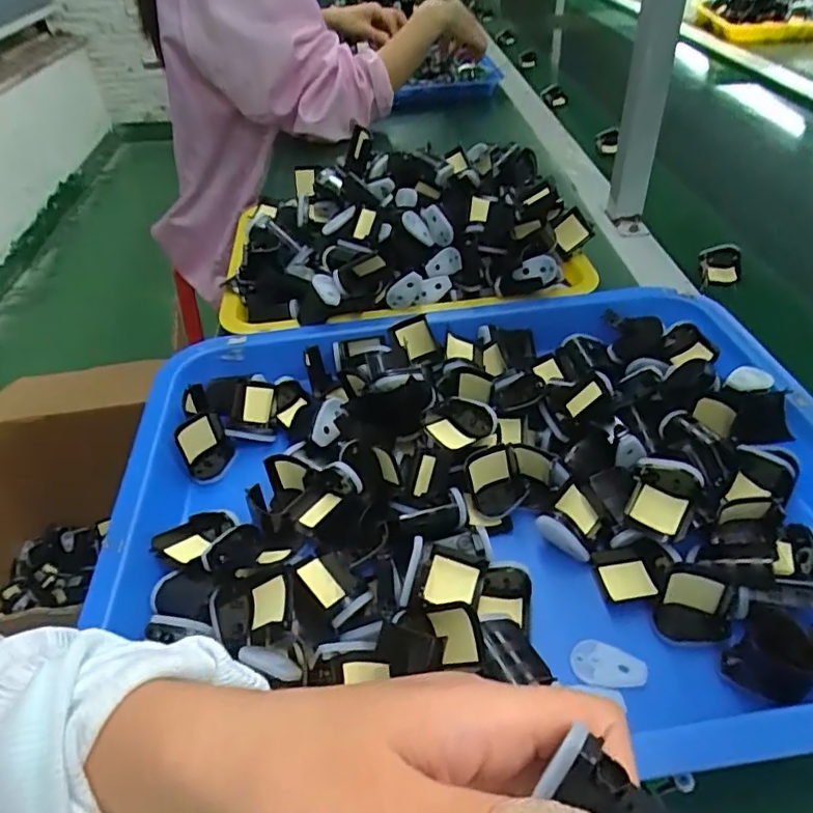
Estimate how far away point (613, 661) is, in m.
0.295
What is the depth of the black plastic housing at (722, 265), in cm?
58.2
